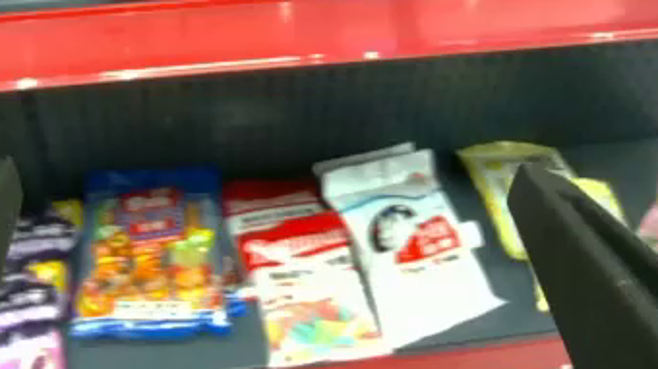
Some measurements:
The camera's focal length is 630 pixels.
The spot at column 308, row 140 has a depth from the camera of 83 centimeters.
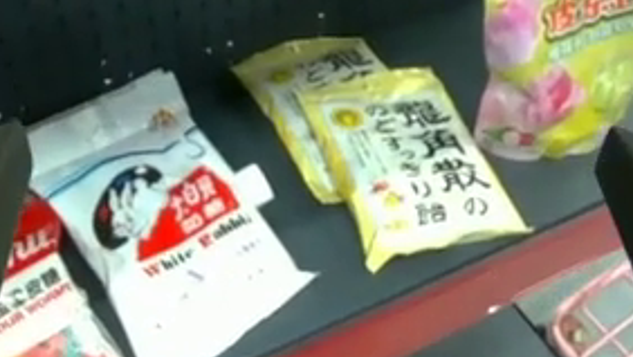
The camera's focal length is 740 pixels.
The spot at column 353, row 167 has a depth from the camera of 58 centimeters.
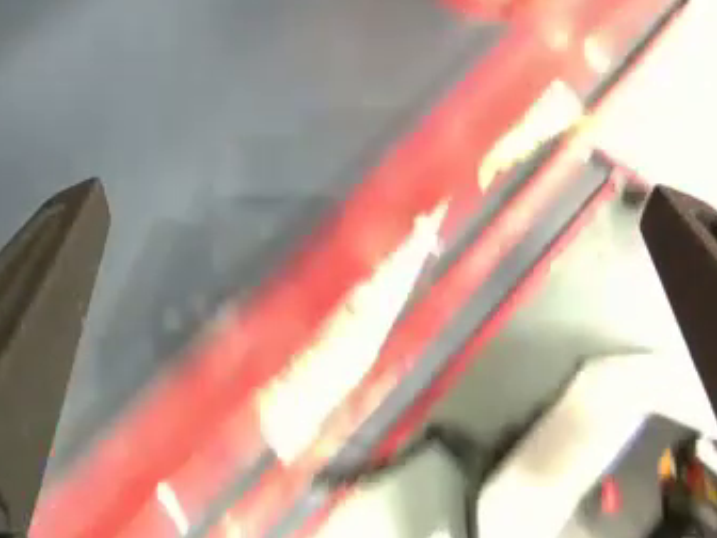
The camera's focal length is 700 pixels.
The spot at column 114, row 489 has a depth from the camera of 22 centimeters.
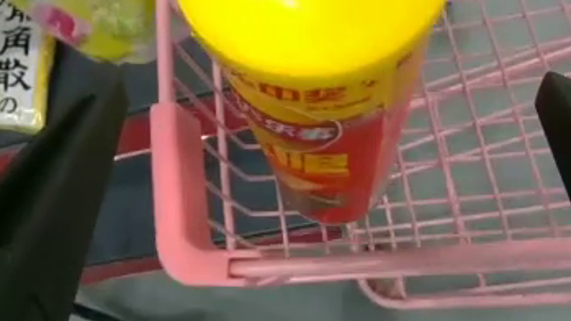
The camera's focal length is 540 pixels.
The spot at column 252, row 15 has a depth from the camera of 11 centimeters.
